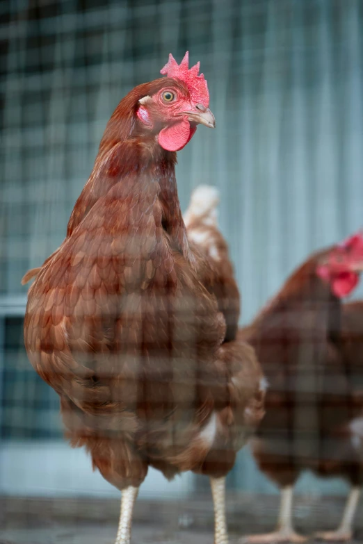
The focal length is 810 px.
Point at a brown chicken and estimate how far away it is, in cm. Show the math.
Location: (214, 253)
Edge pixels: (197, 187), (235, 336)
Span in pixels = sqrt((235 - 197)^2 + (336 - 187)^2) = 154 px
Real span ≈ 14.0 cm
Depth = focal length * real span / span in pixels = 810 * 14.0 / 154 = 73.6 cm
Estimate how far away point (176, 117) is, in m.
0.544
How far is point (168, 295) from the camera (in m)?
0.529
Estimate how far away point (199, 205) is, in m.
0.782
